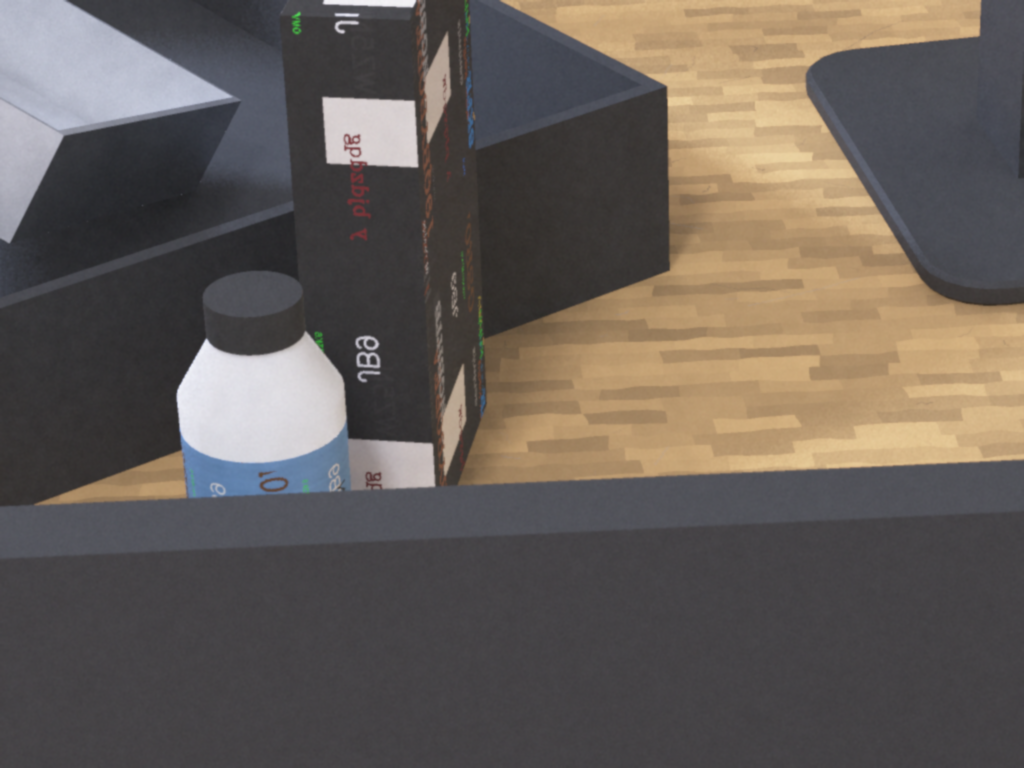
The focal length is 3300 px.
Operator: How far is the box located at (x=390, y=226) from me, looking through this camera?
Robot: Somewhere near 101.5 cm.
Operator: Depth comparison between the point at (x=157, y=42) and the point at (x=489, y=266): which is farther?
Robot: The point at (x=157, y=42) is further away.
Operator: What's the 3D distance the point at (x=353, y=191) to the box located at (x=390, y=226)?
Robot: Looks like 1.6 cm.
